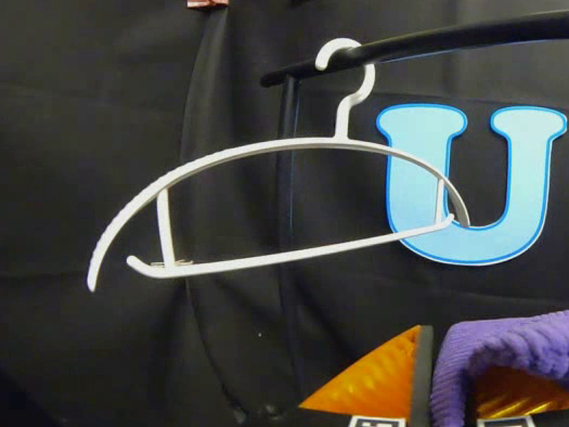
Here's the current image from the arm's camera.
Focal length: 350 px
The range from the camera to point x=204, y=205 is 850mm.
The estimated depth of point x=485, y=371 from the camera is 90mm.
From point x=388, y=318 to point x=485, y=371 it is 566mm.
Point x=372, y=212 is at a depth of 609mm.
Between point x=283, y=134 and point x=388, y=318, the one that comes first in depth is point x=283, y=134.
